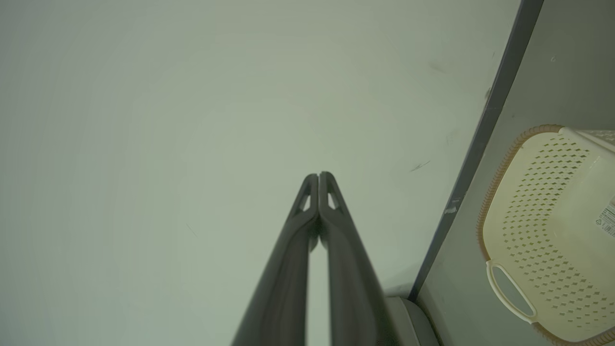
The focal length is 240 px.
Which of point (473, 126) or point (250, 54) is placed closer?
point (250, 54)

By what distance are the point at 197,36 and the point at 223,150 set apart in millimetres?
205

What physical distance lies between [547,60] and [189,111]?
616 mm

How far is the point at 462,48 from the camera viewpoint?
1.424 ft

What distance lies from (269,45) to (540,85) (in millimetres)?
466

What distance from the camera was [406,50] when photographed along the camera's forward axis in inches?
16.67

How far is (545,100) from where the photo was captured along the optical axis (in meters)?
0.384

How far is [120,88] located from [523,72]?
704 millimetres

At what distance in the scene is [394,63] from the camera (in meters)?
0.436

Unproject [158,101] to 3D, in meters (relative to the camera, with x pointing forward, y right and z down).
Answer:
(0.404, -0.255, -0.119)

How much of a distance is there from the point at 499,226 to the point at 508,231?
0.017 m

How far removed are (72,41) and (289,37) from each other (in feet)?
1.066

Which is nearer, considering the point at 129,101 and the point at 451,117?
the point at 129,101

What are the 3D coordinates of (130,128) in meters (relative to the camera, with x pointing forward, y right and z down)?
(0.418, -0.315, -0.076)

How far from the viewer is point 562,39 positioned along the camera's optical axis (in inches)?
13.42

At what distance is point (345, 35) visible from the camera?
0.394m

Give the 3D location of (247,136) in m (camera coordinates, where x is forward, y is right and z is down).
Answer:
(0.470, -0.117, -0.067)

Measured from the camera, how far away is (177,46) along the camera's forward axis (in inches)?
14.26

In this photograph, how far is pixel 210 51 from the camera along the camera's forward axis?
375 mm

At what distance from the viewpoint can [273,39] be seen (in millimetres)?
381
